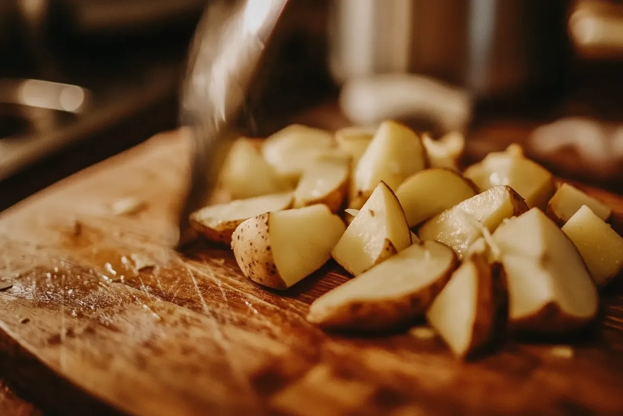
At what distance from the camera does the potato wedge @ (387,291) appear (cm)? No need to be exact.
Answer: ~25 centimetres
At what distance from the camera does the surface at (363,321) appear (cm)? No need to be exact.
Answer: ~25 centimetres
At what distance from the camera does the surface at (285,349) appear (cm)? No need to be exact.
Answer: ~25 centimetres
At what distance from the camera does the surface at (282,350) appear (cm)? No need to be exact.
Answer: ~25 centimetres
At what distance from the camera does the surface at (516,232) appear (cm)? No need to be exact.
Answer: ~26 centimetres
